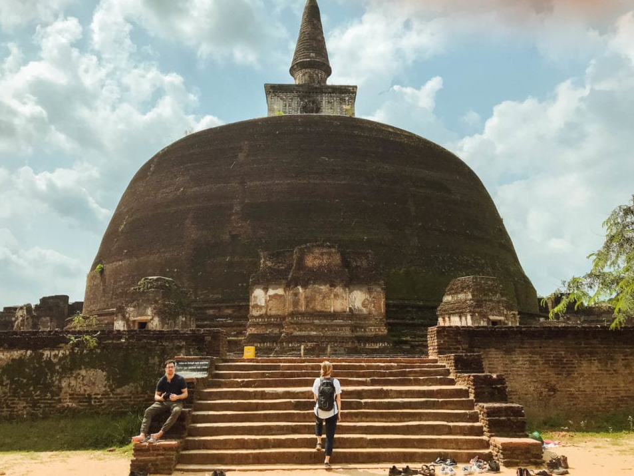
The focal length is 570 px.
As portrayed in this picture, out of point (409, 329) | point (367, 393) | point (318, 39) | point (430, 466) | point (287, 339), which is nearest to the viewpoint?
point (430, 466)

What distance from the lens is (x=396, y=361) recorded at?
926 centimetres

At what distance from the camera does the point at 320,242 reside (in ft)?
46.0

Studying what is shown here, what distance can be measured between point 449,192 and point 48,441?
548 inches

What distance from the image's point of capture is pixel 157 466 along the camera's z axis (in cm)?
631

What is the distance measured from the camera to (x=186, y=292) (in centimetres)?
1445

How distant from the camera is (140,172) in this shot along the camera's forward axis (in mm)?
20453

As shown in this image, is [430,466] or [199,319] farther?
[199,319]

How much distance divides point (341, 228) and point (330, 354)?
5006 mm

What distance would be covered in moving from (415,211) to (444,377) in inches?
370

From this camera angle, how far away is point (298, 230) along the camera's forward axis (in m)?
16.2

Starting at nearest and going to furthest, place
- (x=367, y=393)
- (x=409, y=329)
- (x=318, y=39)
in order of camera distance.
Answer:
(x=367, y=393)
(x=409, y=329)
(x=318, y=39)

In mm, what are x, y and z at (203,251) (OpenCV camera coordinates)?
(-3266, 403, 16328)

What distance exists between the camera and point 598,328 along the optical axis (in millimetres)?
9812

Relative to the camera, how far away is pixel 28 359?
30.3ft

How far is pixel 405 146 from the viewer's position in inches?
752

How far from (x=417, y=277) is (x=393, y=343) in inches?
110

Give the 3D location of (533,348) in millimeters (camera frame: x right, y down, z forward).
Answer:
(3707, 1888, 9664)

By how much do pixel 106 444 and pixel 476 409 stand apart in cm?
533

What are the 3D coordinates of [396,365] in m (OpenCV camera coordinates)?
(1.26, 2.02, 8.94)

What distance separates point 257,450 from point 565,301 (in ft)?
21.6

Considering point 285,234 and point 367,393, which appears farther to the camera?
point 285,234

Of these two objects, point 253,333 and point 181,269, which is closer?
point 253,333
